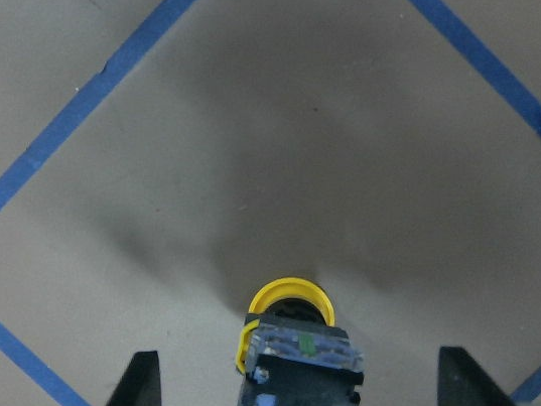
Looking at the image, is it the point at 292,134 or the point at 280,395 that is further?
the point at 292,134

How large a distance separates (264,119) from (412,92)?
0.215 ft

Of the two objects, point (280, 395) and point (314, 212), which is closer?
point (280, 395)

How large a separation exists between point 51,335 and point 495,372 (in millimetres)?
206

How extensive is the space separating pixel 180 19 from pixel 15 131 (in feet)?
0.289

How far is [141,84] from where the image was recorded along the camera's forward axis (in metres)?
0.202

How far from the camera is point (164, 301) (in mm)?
214

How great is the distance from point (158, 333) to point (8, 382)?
0.244 feet

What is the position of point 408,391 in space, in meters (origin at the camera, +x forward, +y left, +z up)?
(0.221, -0.064, -0.088)

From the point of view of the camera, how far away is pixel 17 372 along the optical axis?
216 mm

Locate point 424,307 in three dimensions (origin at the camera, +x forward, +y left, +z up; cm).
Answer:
(21.6, -7.0, -4.8)

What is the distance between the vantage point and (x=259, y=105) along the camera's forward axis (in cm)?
20.4

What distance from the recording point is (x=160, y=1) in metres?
0.198

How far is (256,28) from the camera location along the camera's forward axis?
0.200 meters

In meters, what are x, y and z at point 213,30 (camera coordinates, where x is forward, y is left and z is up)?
(0.200, 0.025, 0.074)

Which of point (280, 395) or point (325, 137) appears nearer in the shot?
point (280, 395)

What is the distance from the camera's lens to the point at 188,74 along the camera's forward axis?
0.661ft

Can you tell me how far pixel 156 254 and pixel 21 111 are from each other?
87 millimetres

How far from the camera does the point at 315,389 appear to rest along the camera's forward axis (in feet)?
0.471

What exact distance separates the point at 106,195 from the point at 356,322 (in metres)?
0.127

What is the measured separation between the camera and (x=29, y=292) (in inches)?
8.34
